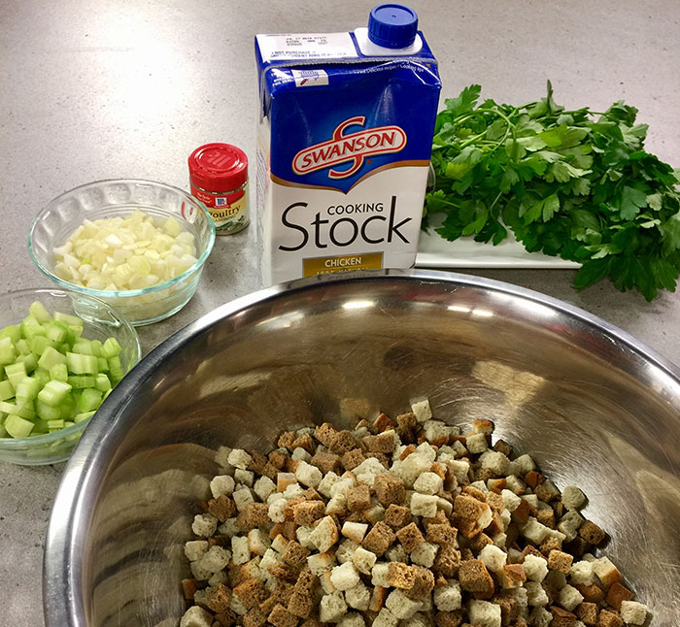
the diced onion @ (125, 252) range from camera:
29 in
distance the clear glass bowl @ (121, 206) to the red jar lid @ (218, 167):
3 in
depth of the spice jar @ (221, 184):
31 in
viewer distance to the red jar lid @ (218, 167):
30 in
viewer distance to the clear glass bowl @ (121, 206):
32 in
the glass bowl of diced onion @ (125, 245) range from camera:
30 in
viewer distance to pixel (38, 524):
26 in
